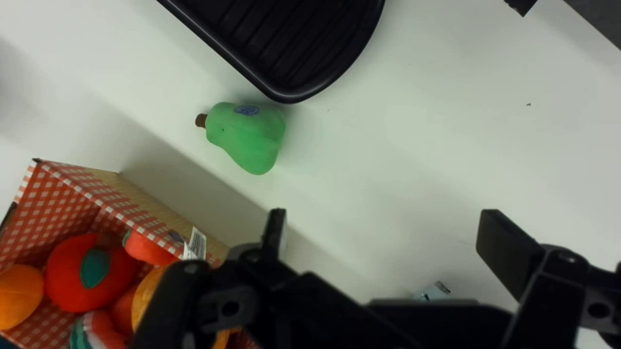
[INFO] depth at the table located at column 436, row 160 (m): 0.376
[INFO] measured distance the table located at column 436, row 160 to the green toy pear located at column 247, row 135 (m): 0.199
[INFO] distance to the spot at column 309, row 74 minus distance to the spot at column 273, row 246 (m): 0.244
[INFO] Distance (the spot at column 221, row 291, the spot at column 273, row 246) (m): 0.024
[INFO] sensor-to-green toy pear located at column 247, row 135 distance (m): 0.329
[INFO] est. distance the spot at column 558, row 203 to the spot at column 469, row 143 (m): 0.113
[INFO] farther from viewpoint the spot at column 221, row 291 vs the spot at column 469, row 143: spot at column 469, row 143
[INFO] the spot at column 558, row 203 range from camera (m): 0.373
